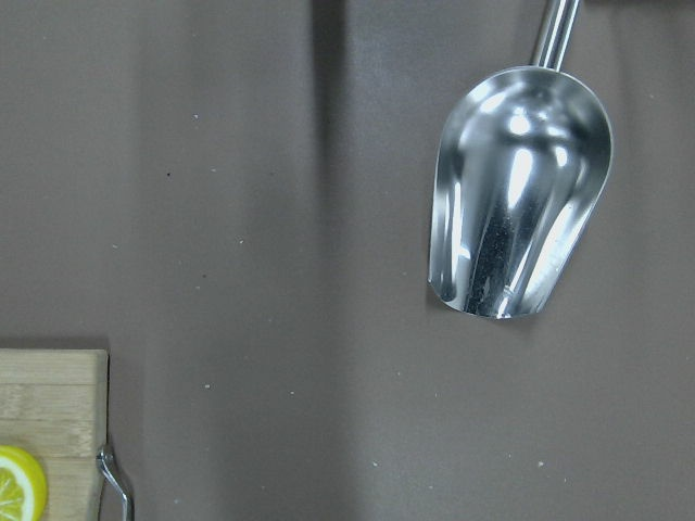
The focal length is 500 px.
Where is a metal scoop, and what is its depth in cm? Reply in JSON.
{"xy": [520, 195], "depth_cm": 30.1}
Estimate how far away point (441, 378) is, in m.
0.32
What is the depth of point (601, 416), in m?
0.32
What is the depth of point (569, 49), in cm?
33.3
